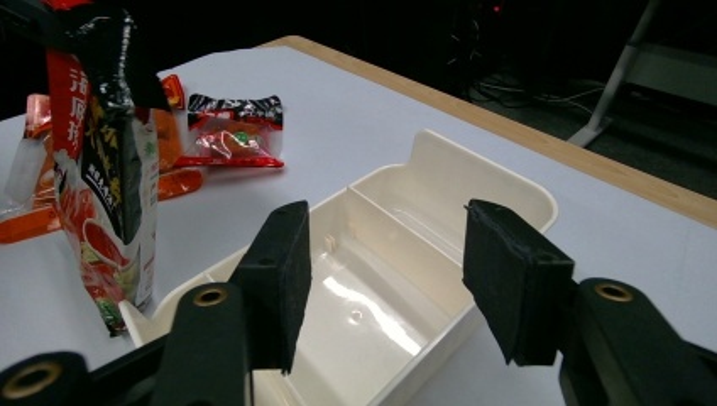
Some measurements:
Looking through the camera, the surface at (668, 78) is about 1345 millimetres away.
Comparing how far the surface at (518, 76) and the surface at (668, 347) are from the camera, the farther is the surface at (518, 76).
Comparing the surface at (438, 229) with the surface at (464, 163), the object at greater depth is the surface at (438, 229).
In this image, the depth of the surface at (374, 188) is roughly 320 millimetres.
The surface at (621, 151) has a depth from the camera of 1516 millimetres.
